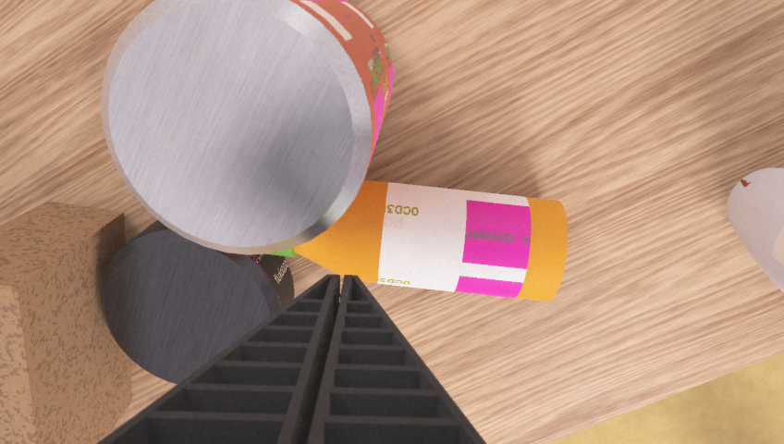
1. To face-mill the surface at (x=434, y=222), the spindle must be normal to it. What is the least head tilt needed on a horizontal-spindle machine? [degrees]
51
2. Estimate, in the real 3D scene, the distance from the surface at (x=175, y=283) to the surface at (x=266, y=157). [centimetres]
14
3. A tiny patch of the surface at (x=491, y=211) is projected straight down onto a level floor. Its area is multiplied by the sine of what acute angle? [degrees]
30
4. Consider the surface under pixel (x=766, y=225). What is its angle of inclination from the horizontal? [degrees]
83
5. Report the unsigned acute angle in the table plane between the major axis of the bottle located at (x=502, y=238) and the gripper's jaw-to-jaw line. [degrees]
3
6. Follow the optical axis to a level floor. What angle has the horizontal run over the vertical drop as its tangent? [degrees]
22
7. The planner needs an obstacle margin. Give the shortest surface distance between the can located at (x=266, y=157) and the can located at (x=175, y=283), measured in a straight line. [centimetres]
5
